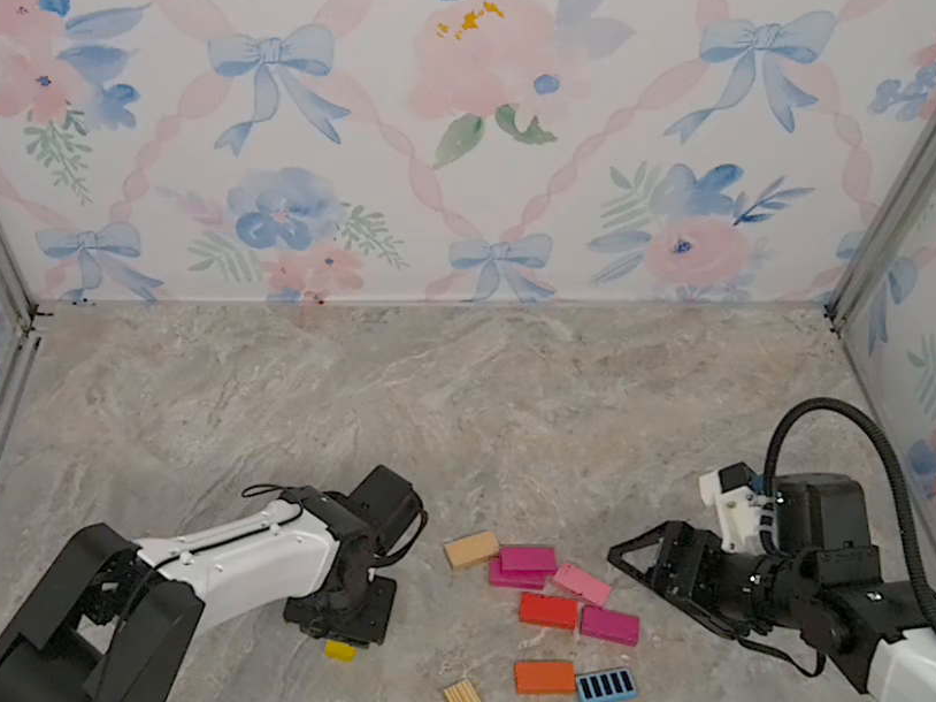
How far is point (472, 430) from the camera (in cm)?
110.7
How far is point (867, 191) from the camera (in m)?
1.12
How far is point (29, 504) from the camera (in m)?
1.03
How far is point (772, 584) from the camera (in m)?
0.71
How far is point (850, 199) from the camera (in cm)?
113.1
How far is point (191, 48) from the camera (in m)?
0.97
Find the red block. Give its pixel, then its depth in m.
(541, 609), 0.946 m
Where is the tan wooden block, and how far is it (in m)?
(467, 550), 0.986 m
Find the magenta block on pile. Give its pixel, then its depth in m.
(530, 566), 0.963 m
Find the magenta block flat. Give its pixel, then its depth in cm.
(598, 620), 93.5 cm
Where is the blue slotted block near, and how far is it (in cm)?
(615, 685), 88.3 cm
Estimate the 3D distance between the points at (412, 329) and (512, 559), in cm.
38.5
